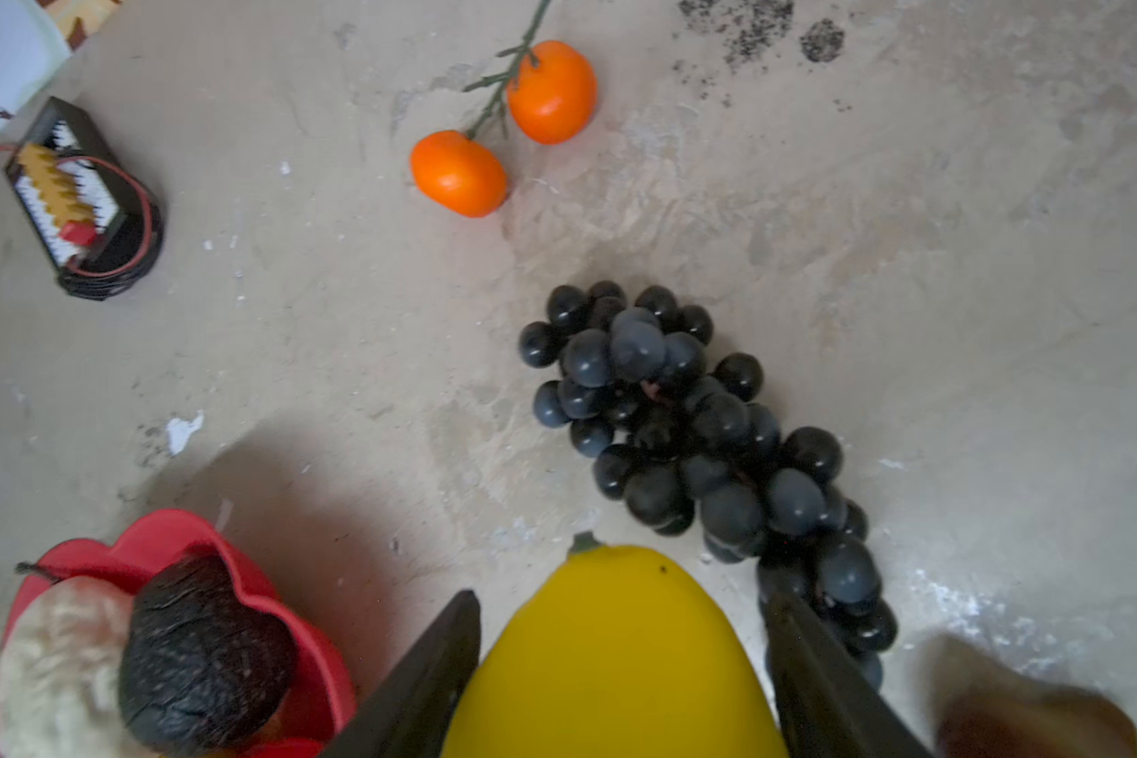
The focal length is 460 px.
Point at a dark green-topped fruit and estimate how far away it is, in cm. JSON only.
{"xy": [209, 657], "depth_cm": 19.5}
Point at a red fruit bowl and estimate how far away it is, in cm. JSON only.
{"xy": [169, 533], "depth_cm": 20.9}
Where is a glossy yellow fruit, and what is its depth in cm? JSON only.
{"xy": [614, 677], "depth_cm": 6.9}
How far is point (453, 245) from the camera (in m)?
0.244
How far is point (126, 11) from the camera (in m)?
0.351
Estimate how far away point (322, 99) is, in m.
0.284
